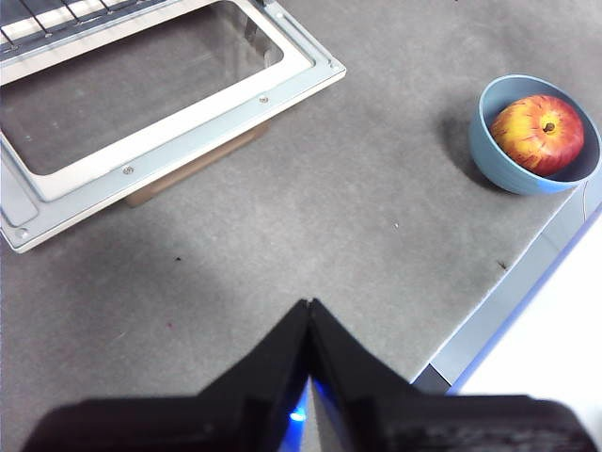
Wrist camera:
- Can the hand, opened 100 millimeters, get around the apple? (Y/N)
- Y.
- How far into the scene is the apple, counting from the camera? Answer in a sentence.
- The apple sits about 380 millimeters away.
- What's the distance between the apple near (538, 129) and the blue bowl near (509, 88)? Tell me briefly.
- Roughly 56 millimeters.
